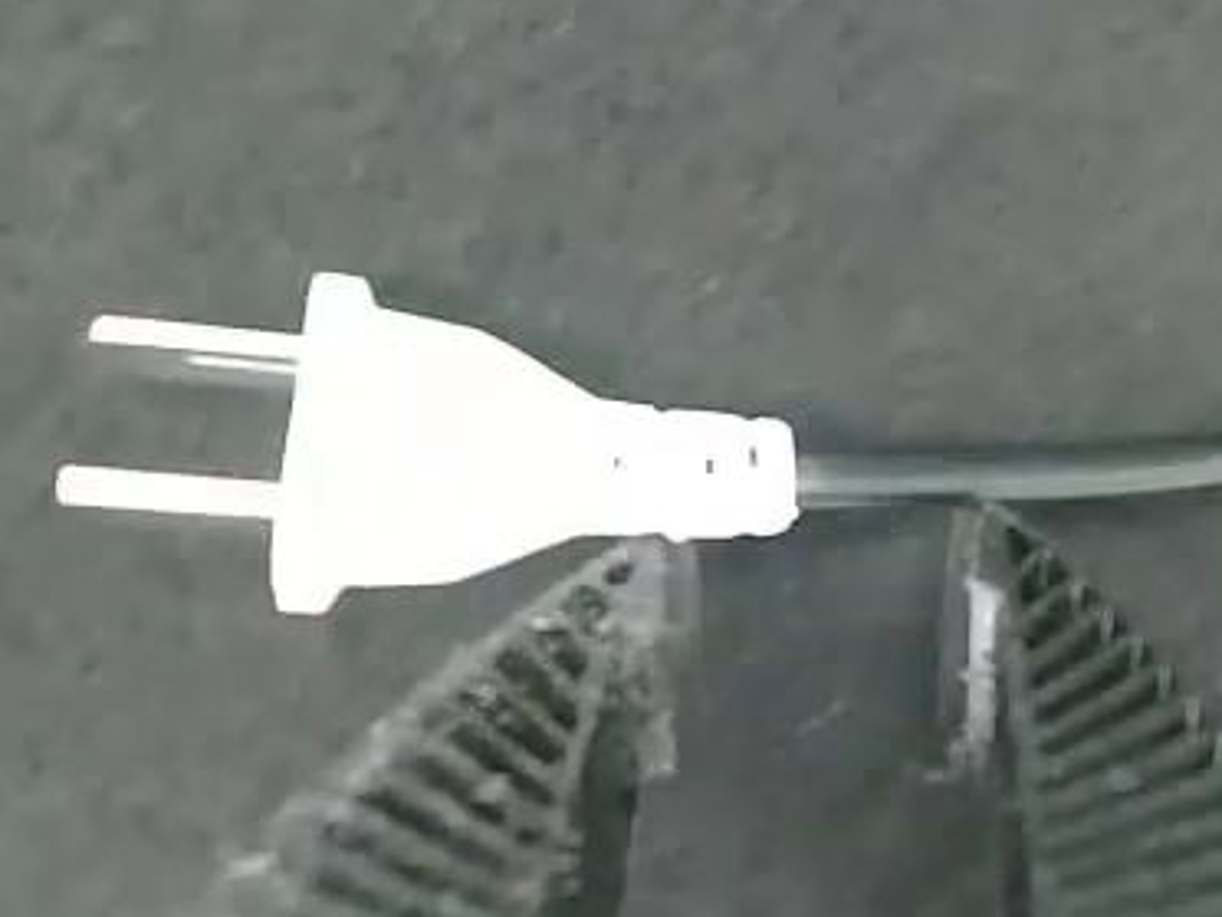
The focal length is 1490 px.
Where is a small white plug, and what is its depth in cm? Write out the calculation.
Position in the image: (448, 458)
Opposite edges: (398, 314), (444, 580)
Apparent span = √((444 - 398)² + (580 - 314)²) = 270 px
Real span ≈ 2.2 cm
Depth = focal length · real span / apparent span = 1490 · 2.2 / 270 = 12.1 cm
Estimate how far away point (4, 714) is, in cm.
12.4
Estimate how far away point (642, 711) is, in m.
0.11
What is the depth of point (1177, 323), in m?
0.13
